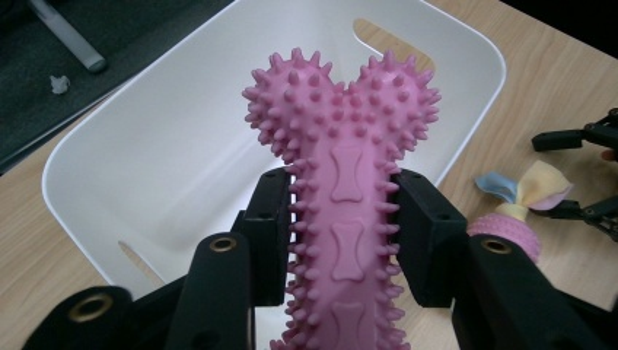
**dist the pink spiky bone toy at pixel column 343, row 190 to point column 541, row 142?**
roughly 0.344 m

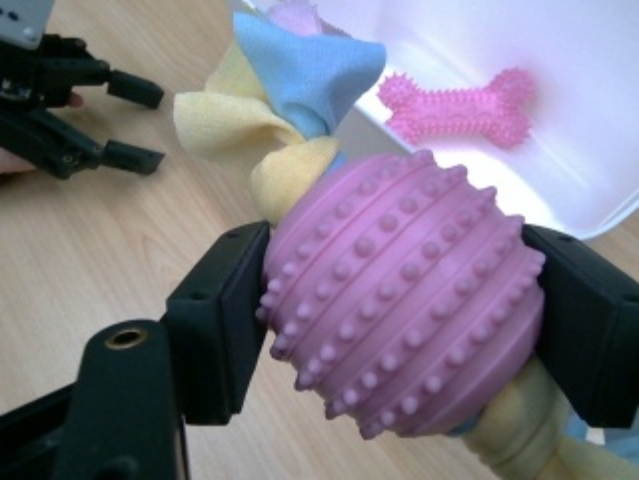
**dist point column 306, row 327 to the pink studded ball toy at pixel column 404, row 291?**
roughly 0.019 m

